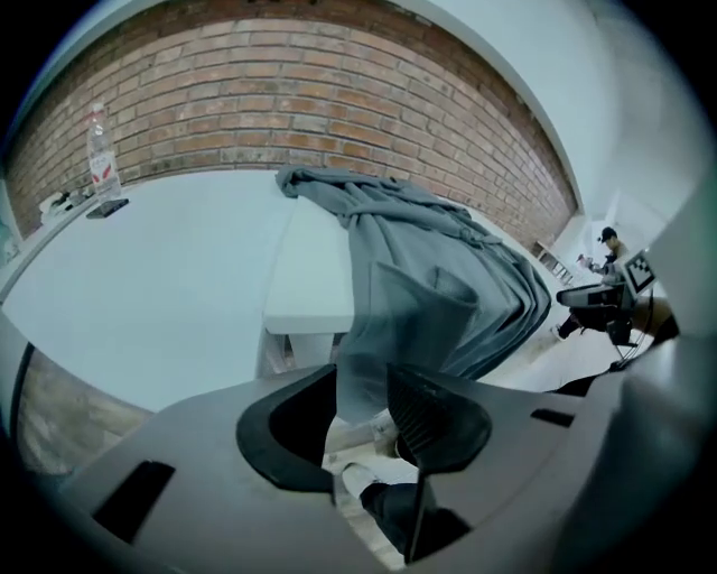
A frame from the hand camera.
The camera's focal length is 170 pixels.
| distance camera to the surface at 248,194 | 9.6 in |
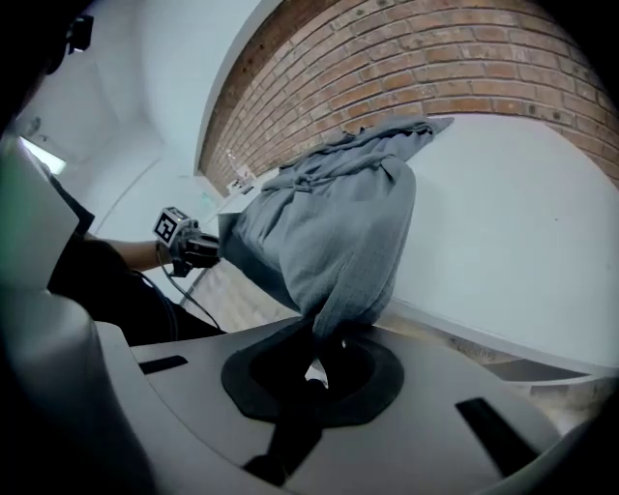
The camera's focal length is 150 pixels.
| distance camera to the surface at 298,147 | 30.3 in |
